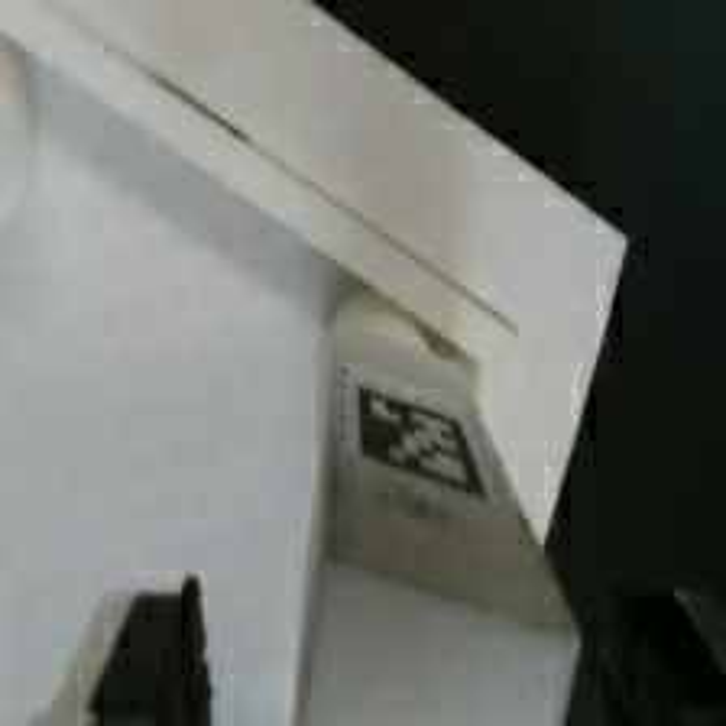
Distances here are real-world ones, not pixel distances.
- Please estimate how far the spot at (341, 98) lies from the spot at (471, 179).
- 3.1 cm
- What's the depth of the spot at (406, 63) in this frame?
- 14.0 cm
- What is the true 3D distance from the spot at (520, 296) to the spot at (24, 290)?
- 13.1 cm
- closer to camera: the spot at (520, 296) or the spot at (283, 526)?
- the spot at (520, 296)
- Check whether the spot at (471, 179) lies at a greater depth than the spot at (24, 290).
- no
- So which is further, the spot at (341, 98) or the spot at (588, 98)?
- the spot at (588, 98)
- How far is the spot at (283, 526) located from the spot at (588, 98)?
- 11.2 cm
